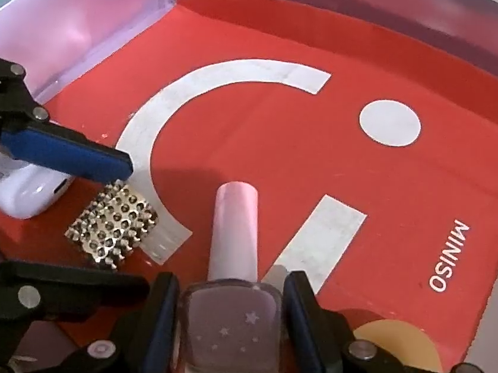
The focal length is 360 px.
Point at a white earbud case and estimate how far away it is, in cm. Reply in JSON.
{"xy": [21, 188], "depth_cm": 13.9}
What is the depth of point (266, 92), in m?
0.192
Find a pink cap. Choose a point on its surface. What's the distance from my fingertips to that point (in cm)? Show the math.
Where the fingertips would meet: pixel (232, 290), depth ~ 12.9 cm
Pink cap: pixel (234, 233), depth ~ 12.9 cm
Forward = object depth - fingertip depth = 12.9 - 12.9 = 0.0 cm
Right of the fingertips ~ 0.1 cm
Down from the fingertips ~ -2.1 cm
Straight-line distance = sqrt(forward**2 + right**2 + down**2) = sqrt(0.0**2 + 0.1**2 + (-2.1)**2) = 2.1 cm
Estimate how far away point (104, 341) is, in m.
0.080
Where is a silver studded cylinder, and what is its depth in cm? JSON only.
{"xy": [113, 232], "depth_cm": 12.7}
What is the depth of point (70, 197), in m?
0.162
